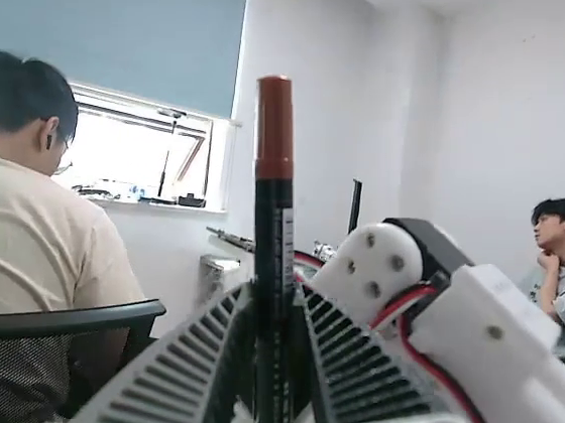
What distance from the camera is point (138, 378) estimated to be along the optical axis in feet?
0.305

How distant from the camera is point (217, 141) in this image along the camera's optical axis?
2852 millimetres

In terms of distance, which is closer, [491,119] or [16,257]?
[16,257]

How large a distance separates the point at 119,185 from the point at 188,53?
84.0 cm

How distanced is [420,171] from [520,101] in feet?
2.622

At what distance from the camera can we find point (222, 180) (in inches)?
112.56

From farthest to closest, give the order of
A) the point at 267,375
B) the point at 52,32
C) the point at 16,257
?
the point at 52,32 > the point at 16,257 > the point at 267,375

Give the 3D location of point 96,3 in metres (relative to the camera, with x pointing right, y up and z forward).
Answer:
(-0.939, 1.052, 2.306)

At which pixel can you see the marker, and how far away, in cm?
(273, 213), 12.6 cm

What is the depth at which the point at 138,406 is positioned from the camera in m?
0.086

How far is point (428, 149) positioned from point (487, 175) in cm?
52.5

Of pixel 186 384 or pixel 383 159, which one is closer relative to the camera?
pixel 186 384

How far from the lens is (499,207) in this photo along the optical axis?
289.2cm

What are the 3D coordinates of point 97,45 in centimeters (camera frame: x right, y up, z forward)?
(-93.4, 83.8, 231.1)

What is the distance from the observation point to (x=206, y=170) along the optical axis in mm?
2848

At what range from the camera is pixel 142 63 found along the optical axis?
244.1 cm

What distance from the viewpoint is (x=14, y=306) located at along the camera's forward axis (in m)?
0.649

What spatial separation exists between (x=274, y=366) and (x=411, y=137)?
3410 mm
